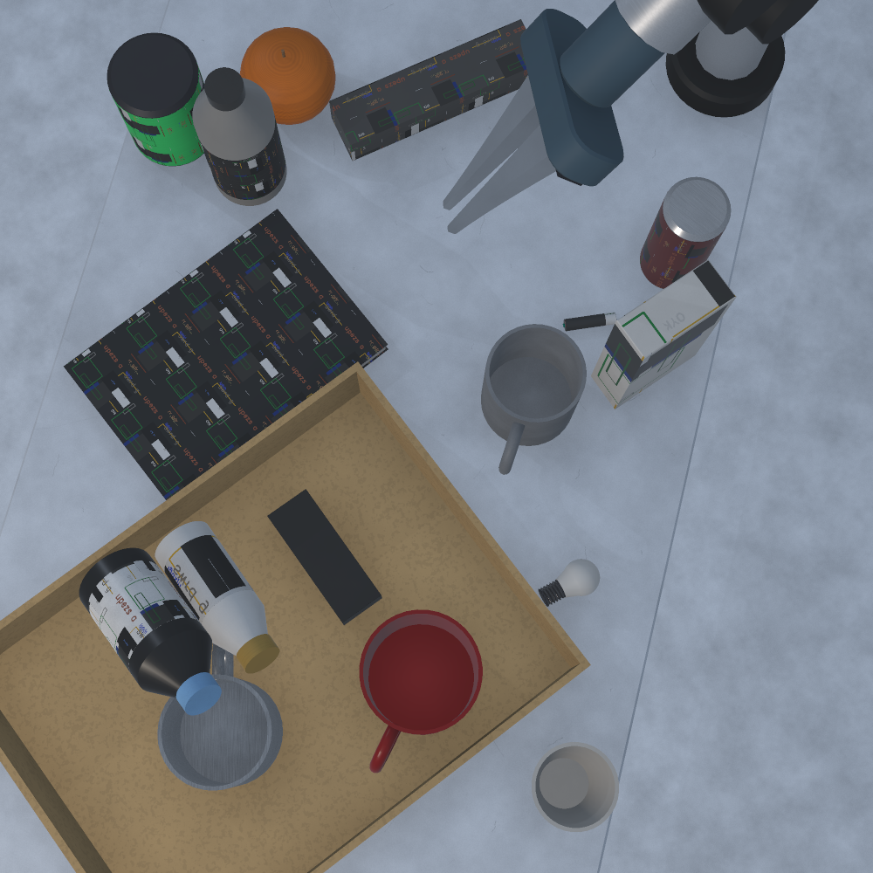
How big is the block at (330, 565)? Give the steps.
True size ≈ 10.8 cm
Edges: (286, 502), (362, 610)
Size in the image = √((362 - 286)² + (610 - 502)²) = 132 px
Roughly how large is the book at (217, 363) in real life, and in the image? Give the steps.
True size ≈ 22.4 cm
Edges: (118, 437), (333, 278)
Size in the image = √((333 - 118)² + (437 - 278)²) = 267 px
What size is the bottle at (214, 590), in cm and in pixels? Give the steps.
True size ≈ 12.7 cm
Edges: (173, 530), (267, 666)
Size in the image = √((267 - 173)² + (666 - 530)²) = 165 px
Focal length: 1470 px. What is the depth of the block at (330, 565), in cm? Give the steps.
Depth = focal length × true size / size in the image = 1470 × 10.8 / 132 = 120.3 cm
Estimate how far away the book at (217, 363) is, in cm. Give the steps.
Depth = focal length × true size / size in the image = 1470 × 22.4 / 267 = 123.3 cm
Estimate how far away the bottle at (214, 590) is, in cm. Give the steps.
Depth = focal length × true size / size in the image = 1470 × 12.7 / 165 = 113.1 cm
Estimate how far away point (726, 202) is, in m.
1.140
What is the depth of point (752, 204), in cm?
194.1
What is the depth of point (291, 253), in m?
1.251
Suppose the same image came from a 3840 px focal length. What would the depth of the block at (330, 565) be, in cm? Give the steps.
Depth = focal length × true size / size in the image = 3840 × 10.8 / 132 = 314.2 cm
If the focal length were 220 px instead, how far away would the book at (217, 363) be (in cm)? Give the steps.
Depth = focal length × true size / size in the image = 220 × 22.4 / 267 = 18.5 cm
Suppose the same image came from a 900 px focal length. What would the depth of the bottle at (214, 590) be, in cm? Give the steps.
Depth = focal length × true size / size in the image = 900 × 12.7 / 165 = 69.3 cm
